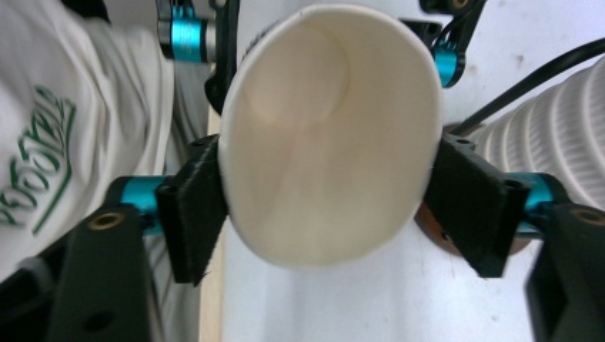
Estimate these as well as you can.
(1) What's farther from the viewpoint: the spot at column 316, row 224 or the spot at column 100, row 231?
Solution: The spot at column 316, row 224.
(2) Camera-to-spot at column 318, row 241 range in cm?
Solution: 10.9 cm.
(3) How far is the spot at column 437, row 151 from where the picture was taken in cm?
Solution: 9.9 cm.
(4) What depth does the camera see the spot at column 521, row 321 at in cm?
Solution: 22.2 cm.
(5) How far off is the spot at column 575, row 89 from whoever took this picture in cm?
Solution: 12.8 cm.
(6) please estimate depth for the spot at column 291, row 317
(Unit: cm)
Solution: 20.8 cm.
